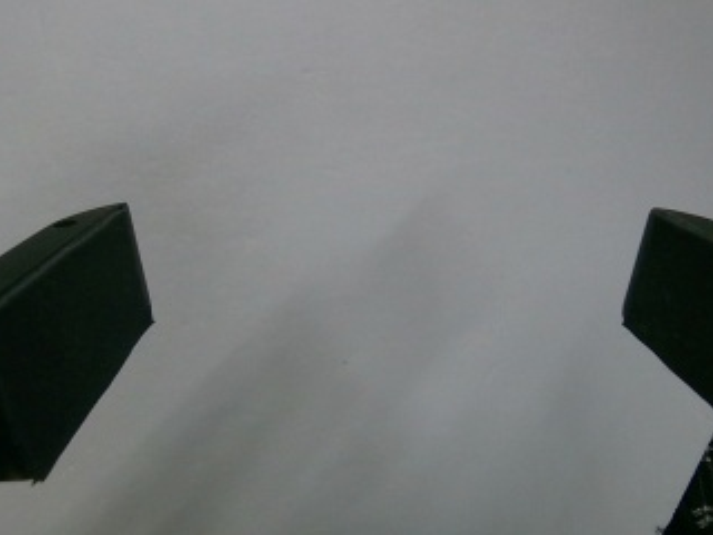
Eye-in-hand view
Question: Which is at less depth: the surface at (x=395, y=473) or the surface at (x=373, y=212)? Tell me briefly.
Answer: Going with the surface at (x=395, y=473).

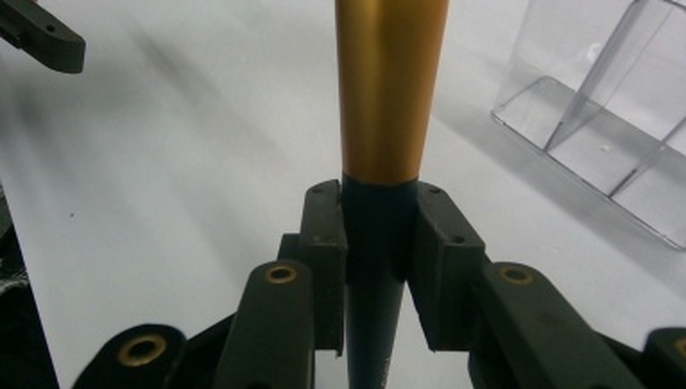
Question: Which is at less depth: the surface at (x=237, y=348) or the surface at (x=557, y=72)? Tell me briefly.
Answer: Going with the surface at (x=237, y=348).

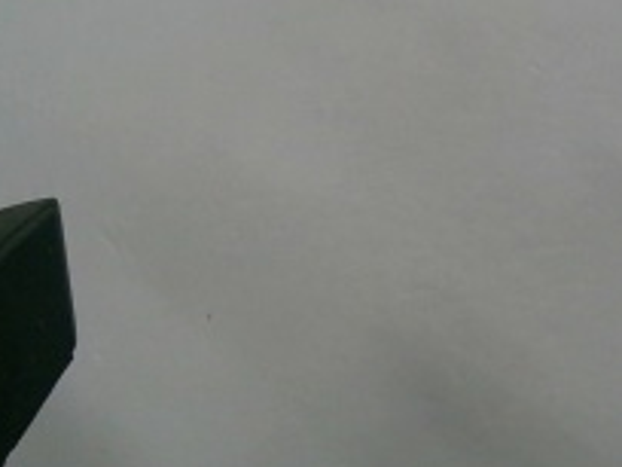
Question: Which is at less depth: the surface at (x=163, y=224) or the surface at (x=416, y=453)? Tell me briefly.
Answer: Going with the surface at (x=416, y=453).

